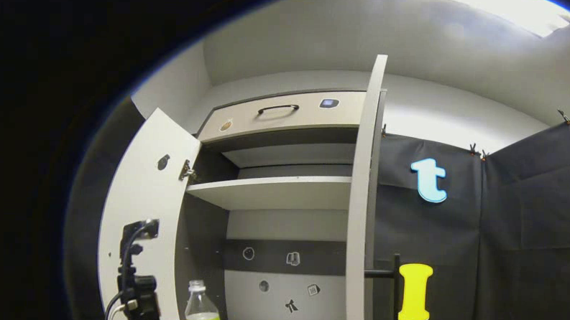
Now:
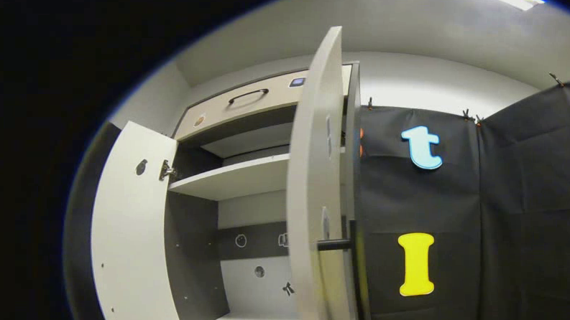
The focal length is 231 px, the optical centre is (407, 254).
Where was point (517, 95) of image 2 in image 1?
[520, 128]
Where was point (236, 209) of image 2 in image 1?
[246, 221]
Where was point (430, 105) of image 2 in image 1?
[440, 136]
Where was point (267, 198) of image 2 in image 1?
[278, 215]
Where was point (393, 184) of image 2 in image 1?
[399, 213]
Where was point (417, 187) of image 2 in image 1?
[421, 219]
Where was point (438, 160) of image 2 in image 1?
[443, 194]
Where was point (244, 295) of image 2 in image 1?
[245, 307]
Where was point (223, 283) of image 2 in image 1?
[224, 292]
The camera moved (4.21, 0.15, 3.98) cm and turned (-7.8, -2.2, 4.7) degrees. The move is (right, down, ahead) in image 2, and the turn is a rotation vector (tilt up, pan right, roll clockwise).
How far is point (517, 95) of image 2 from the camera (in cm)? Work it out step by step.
Same point in image 1: (520, 128)
Lens distortion: too large to triangulate
Depth ≈ 153.6 cm
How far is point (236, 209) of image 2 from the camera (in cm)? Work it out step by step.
Same point in image 1: (246, 221)
Lens distortion: too large to triangulate
Depth ≈ 60.8 cm
